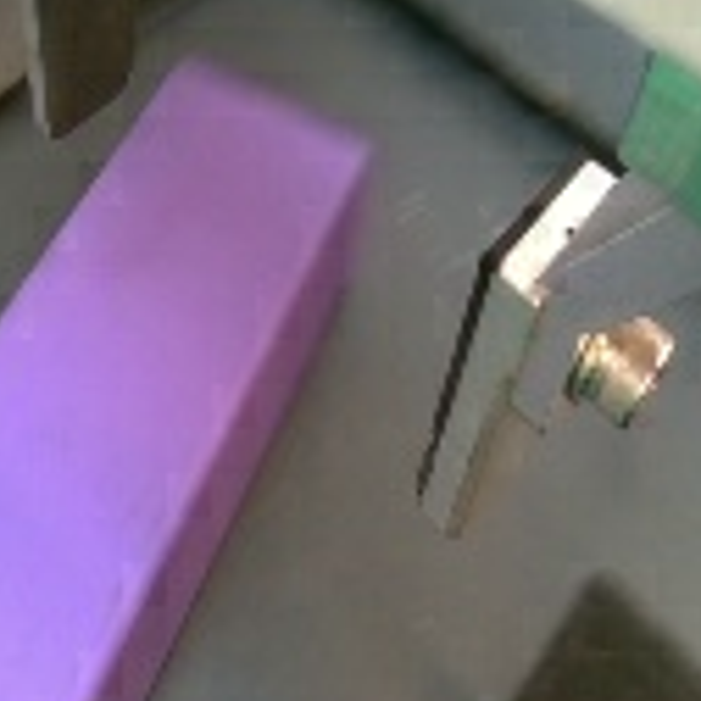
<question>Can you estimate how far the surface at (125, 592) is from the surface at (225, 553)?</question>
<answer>approximately 4.9 cm</answer>
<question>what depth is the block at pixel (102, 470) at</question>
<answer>approximately 17.5 cm</answer>
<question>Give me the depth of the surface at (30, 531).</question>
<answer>approximately 16.6 cm</answer>
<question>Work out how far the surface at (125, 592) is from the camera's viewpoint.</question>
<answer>approximately 16.3 cm</answer>
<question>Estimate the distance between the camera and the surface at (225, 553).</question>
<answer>approximately 21.0 cm</answer>
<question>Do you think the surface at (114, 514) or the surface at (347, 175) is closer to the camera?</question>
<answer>the surface at (114, 514)</answer>
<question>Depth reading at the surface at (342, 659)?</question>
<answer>approximately 20.1 cm</answer>
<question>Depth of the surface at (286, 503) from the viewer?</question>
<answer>approximately 22.0 cm</answer>
